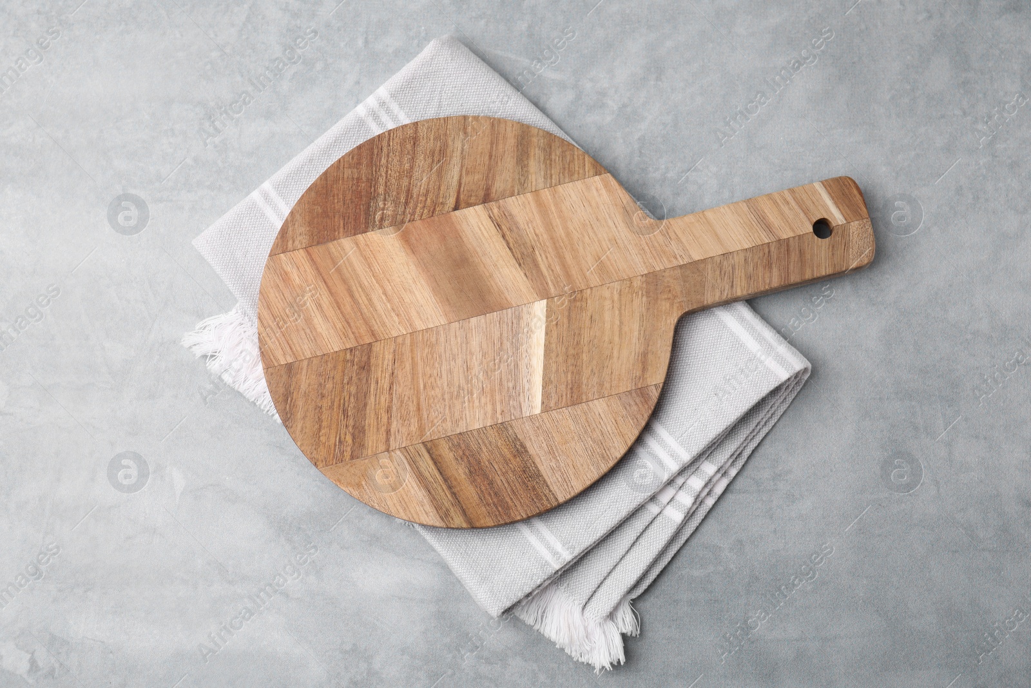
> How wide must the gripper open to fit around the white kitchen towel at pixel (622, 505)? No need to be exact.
~245 millimeters
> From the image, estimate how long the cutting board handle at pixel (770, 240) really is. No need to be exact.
~138 millimeters
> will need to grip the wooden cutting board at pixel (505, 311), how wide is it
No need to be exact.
~239 millimeters
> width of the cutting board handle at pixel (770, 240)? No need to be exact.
~58 millimeters
